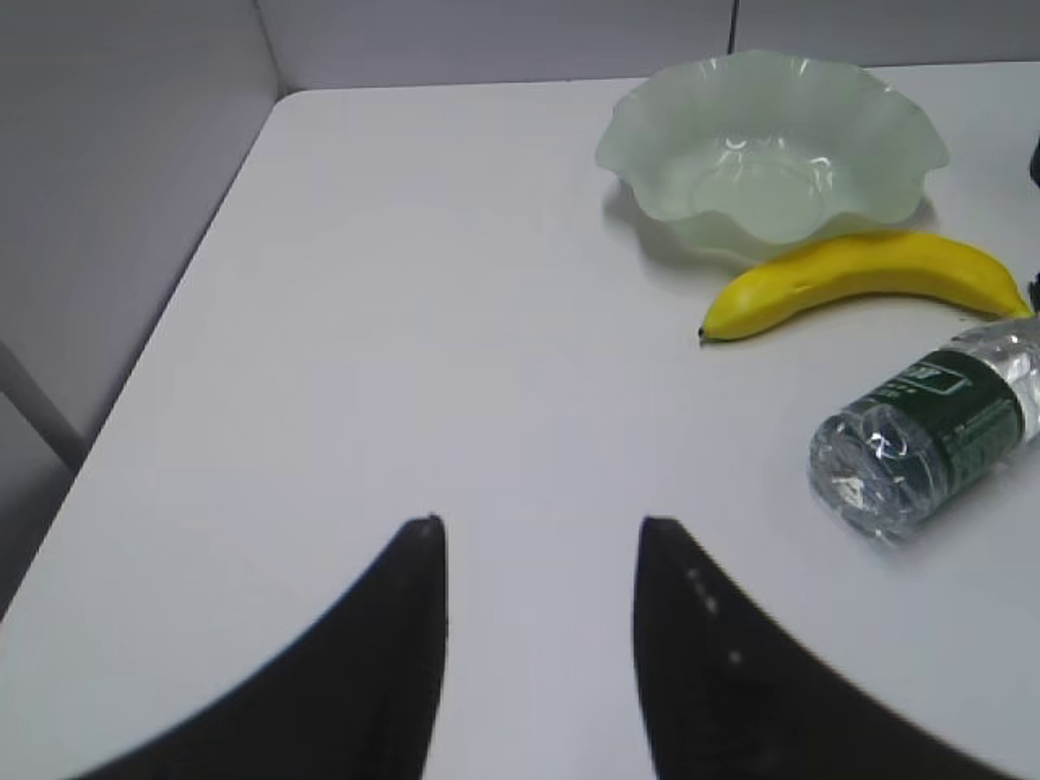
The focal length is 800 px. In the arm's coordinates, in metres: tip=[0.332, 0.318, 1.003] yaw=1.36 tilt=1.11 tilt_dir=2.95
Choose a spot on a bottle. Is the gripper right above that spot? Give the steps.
Bottle: at (936, 452)
Going straight down, the gripper lands: below the picture
Error right in the picture ≈ 0.167 m
Error up in the picture ≈ 0.146 m
Picture right, in the arm's axes = (cos(yaw), sin(yaw)) = (cos(1.36), sin(1.36)) = (0.209, 0.978)
Picture up, in the arm's axes = (-sin(yaw), cos(yaw)) = (-0.978, 0.209)
Move = error right · picture right + error up · picture up = 0.167 · (0.209, 0.978) + 0.146 · (-0.978, 0.209) = (-0.108, 0.194) m
Goal = tip + move = (0.332, 0.318) + (-0.108, 0.194) = (0.224, 0.512) m
Length of the move = √((-0.108)² + 0.194²) = 0.222 m
Lined up (within 0.02 m)? 0.222 ≥ 0.02, so no
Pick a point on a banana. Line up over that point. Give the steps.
Banana: at (862, 278)
Going straight down, the gripper lands: below the picture
Error right in the picture ≈ 0.188 m
Error up in the picture ≈ 0.298 m
Picture right, in the arm's axes = (cos(yaw), sin(yaw)) = (cos(1.36), sin(1.36)) = (0.209, 0.978)
Picture up, in the arm's axes = (-sin(yaw), cos(yaw)) = (-0.978, 0.209)
Move = error right · picture right + error up · picture up = 0.188 · (0.209, 0.978) + 0.298 · (-0.978, 0.209) = (-0.252, 0.246) m
Goal = tip + move = (0.332, 0.318) + (-0.252, 0.246) = (0.080, 0.564) m
Length of the move = √((-0.252)² + 0.246²) = 0.352 m
Lined up before the move (within 0.02 m)? 0.352 ≥ 0.02, so no
